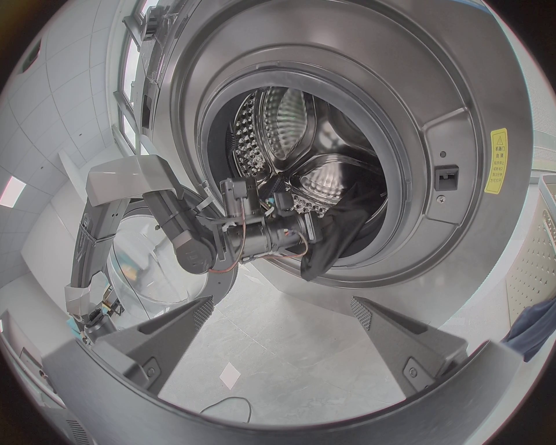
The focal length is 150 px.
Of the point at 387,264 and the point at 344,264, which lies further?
the point at 344,264

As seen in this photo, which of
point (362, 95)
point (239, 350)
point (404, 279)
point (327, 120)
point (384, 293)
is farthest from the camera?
point (239, 350)

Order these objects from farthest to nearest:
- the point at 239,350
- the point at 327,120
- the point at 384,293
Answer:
the point at 239,350
the point at 327,120
the point at 384,293

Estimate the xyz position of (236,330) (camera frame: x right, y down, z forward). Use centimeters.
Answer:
(-15.7, 41.3, 48.4)

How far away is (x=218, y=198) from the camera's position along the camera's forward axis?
0.310 meters

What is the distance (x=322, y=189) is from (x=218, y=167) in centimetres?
35.7

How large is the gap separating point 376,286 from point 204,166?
0.373 metres

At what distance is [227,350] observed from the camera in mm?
422

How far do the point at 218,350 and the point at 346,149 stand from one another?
2.597ft

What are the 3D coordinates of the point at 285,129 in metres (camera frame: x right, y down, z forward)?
(0.024, -0.288, 0.421)

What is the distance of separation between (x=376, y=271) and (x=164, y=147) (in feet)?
1.578

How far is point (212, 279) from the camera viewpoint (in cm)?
38.9

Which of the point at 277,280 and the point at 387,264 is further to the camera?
the point at 277,280

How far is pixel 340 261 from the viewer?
24.4cm

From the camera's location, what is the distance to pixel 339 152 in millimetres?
379

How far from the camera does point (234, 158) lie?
0.294 metres

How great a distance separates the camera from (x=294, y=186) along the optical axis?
1.808 feet

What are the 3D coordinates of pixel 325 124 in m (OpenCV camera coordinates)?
(0.125, -0.258, 0.343)

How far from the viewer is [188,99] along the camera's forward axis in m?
0.157

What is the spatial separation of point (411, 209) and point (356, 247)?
0.120 meters

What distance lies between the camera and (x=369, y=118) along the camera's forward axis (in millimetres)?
88

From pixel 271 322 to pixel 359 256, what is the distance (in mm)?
424

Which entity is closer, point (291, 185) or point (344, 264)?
point (344, 264)
